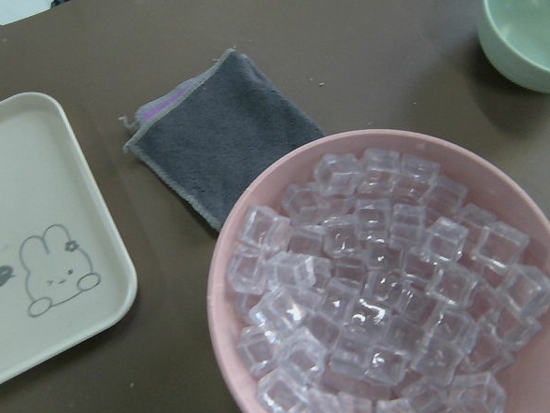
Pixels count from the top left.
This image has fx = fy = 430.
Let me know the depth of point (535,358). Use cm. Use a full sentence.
The camera sees point (535,358) at a depth of 24.7 cm.
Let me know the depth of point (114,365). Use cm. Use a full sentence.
The camera sees point (114,365) at a depth of 31.9 cm.
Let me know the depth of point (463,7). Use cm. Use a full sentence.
The camera sees point (463,7) at a depth of 40.2 cm.
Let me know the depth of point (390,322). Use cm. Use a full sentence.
The camera sees point (390,322) at a depth of 28.2 cm.
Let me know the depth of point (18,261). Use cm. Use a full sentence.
The camera sees point (18,261) at a depth of 34.2 cm.
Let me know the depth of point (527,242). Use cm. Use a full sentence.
The camera sees point (527,242) at a depth of 25.6 cm.
